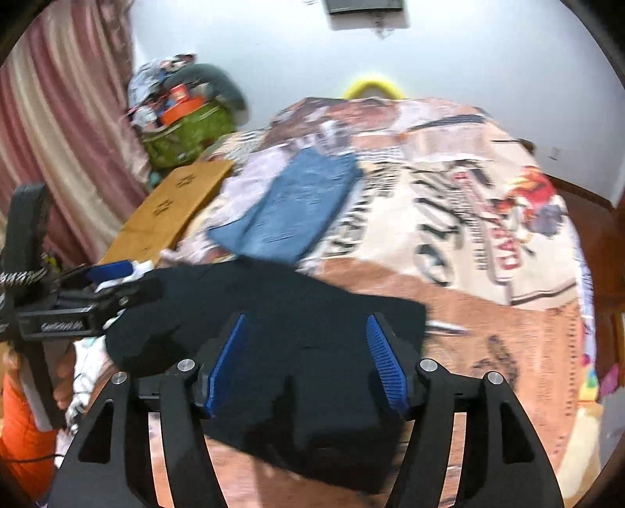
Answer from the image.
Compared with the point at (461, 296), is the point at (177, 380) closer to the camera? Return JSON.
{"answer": true}
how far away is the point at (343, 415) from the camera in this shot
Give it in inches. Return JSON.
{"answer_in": 6.8}
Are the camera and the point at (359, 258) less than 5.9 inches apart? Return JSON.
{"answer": false}
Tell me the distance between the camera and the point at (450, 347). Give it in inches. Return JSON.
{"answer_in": 8.6}
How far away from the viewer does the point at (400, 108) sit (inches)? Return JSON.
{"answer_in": 20.9}
